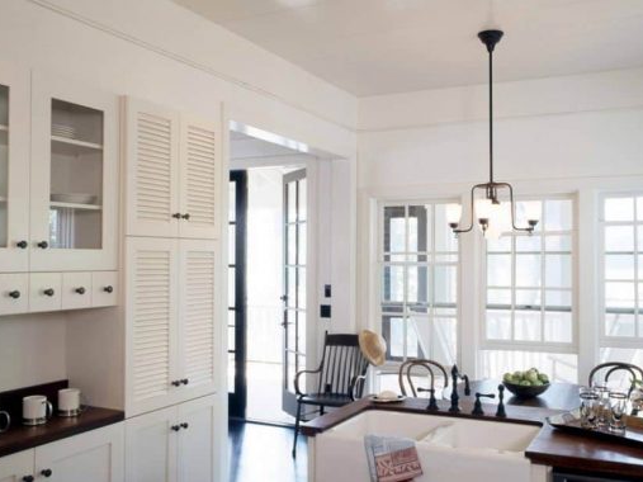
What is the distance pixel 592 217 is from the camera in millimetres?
4712

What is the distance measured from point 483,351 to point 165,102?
3216mm

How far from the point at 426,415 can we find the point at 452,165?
2.77 metres

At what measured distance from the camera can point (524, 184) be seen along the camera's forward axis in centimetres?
492

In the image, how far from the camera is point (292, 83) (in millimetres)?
4557

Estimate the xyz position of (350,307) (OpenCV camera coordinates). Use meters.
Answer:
(0.25, 0.57, 5.44)

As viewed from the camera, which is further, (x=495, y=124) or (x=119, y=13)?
(x=495, y=124)

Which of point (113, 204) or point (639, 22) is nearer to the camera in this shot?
point (113, 204)

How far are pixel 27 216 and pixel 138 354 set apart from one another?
2.85 ft

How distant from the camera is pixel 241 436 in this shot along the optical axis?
18.3ft

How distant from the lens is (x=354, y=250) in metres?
5.49

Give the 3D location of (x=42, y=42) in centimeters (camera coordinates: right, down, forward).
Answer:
(-119, -85, 276)

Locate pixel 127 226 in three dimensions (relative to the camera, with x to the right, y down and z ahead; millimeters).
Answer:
(-906, -68, 2997)

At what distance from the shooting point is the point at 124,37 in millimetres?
3153

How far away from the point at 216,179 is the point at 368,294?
7.42 feet

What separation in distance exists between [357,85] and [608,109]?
1948 mm

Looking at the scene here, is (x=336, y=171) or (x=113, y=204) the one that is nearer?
(x=113, y=204)

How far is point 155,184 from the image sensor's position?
3.17 m

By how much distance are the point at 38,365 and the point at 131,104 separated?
50.9 inches

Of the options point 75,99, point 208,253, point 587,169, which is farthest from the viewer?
point 587,169

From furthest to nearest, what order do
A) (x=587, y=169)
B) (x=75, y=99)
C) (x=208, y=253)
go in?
(x=587, y=169)
(x=208, y=253)
(x=75, y=99)

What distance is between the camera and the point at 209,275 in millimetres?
3573

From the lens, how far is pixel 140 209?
307cm
